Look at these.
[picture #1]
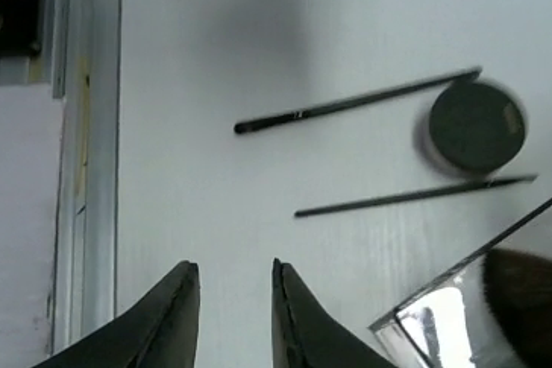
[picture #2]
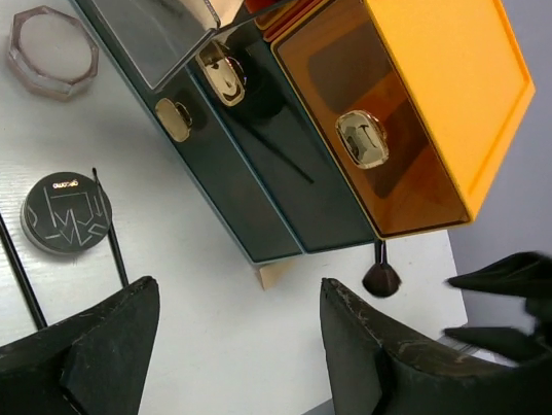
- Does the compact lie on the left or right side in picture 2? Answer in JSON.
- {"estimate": "left"}
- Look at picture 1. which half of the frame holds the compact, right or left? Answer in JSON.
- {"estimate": "right"}
